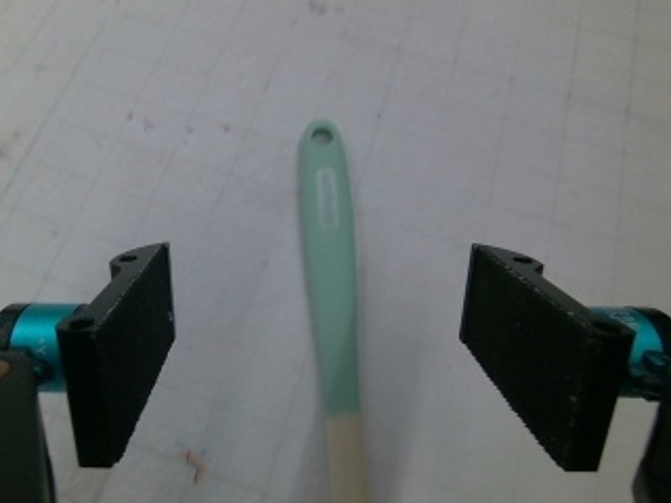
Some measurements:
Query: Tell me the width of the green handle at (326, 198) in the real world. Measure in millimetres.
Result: roughly 16 mm
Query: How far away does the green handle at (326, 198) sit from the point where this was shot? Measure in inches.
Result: 6.4 in, roughly.
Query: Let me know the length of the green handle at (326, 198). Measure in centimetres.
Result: It measures roughly 10.5 cm.
